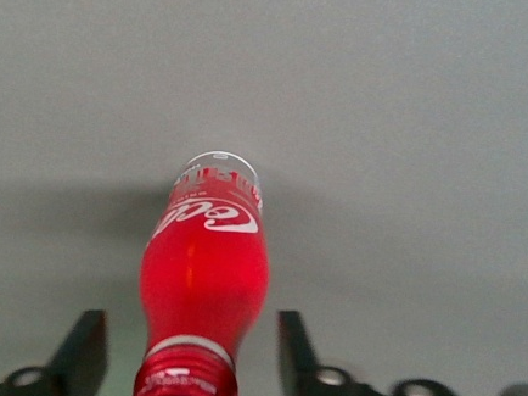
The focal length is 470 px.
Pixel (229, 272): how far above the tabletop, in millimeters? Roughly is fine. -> It's 141 mm up.
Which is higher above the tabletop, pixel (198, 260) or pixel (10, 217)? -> Pixel (198, 260) is higher.
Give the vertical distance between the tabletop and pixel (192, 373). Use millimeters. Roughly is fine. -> It's 182 mm up.
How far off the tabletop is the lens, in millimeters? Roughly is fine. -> The camera is at 273 mm.
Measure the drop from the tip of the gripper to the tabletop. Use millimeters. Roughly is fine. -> The drop is 140 mm.
